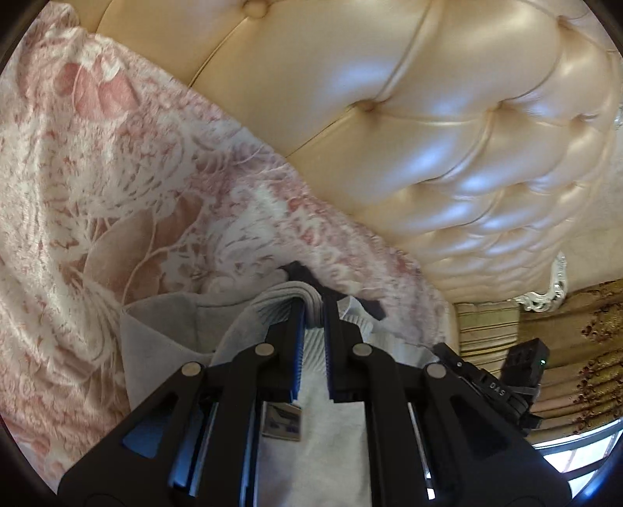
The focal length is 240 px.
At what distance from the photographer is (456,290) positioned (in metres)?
0.62

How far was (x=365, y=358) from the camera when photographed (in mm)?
74

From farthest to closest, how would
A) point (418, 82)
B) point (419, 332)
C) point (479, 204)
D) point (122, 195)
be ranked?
1. point (419, 332)
2. point (479, 204)
3. point (418, 82)
4. point (122, 195)

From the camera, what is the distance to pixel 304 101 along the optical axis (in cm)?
17.8

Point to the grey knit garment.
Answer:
(168, 351)

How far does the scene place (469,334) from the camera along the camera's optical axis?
2.288 ft

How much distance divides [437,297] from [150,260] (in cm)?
64.2

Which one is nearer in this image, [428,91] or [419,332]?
[428,91]

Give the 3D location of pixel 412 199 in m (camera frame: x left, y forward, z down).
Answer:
(-0.125, 0.285, -0.058)

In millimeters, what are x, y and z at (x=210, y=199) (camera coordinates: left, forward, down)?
(82, 174, -36)

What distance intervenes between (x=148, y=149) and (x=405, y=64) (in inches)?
7.99

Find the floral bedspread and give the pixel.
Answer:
(97, 187)

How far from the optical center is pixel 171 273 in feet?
0.46

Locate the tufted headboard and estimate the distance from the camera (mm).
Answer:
(448, 129), 182 mm

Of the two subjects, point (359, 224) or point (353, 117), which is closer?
point (353, 117)

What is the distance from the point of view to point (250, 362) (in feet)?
0.24

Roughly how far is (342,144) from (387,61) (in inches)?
3.75

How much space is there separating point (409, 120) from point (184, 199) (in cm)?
19.7

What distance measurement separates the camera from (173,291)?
0.457 feet

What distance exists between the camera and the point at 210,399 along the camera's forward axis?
0.06 m
